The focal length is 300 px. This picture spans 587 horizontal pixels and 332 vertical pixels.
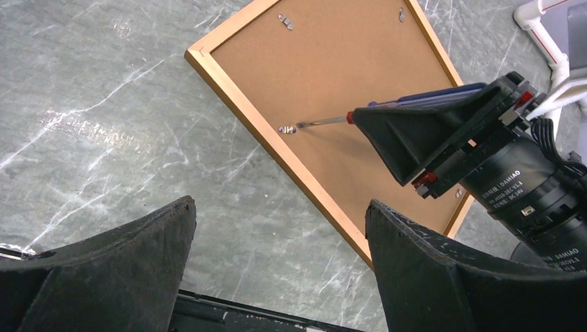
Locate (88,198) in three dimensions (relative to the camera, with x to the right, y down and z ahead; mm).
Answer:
(-178, 27, 259)

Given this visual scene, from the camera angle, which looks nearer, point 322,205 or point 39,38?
point 39,38

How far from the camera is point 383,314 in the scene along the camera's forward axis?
1.351 ft

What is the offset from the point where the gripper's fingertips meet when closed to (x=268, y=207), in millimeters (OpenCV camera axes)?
(-21, 27, 189)

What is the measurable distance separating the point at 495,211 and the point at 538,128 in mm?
63

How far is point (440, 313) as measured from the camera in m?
0.074

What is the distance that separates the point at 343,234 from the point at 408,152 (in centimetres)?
16.1

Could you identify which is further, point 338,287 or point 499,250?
point 499,250

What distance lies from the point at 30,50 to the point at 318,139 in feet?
0.922

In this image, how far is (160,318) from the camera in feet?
0.358

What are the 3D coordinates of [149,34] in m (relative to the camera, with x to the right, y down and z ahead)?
(-0.139, -0.129, 0.287)

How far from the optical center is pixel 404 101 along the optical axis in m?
0.254

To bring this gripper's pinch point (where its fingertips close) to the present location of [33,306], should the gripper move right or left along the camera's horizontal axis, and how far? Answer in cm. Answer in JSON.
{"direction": "left", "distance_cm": 4.3}

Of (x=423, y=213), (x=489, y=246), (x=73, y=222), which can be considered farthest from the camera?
(x=489, y=246)

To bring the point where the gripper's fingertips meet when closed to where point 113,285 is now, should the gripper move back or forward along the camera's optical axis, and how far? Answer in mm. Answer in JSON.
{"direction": "back", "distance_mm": 69}

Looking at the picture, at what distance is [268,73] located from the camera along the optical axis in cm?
33.4

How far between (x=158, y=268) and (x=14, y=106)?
235mm

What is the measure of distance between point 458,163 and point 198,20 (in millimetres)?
281

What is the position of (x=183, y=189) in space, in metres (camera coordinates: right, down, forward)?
(-0.108, 0.021, 0.296)

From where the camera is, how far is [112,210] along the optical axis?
0.266 meters

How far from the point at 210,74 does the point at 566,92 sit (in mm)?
274

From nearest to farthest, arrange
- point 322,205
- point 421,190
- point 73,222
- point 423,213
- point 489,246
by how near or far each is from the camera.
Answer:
point 421,190 < point 73,222 < point 322,205 < point 423,213 < point 489,246

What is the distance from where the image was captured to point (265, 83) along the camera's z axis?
331 millimetres

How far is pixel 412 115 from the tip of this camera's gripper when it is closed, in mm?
144

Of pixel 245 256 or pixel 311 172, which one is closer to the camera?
pixel 245 256

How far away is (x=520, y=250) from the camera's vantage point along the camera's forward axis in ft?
1.922

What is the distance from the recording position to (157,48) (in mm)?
290
